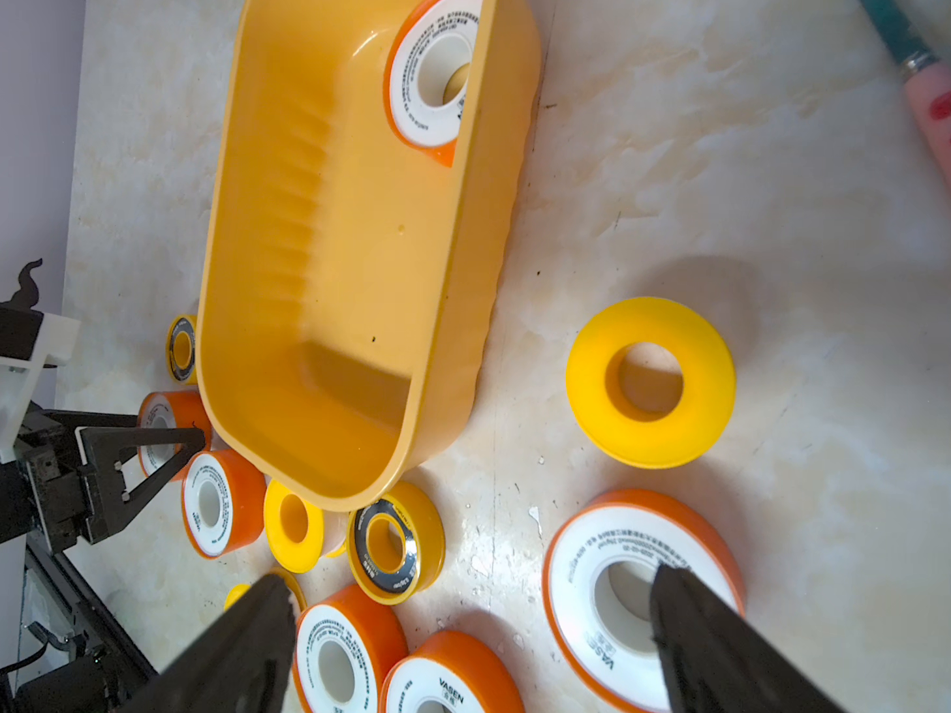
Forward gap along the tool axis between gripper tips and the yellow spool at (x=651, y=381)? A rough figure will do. Around 4 inches forward.
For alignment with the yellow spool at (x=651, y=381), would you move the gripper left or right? Going by the photo, right.
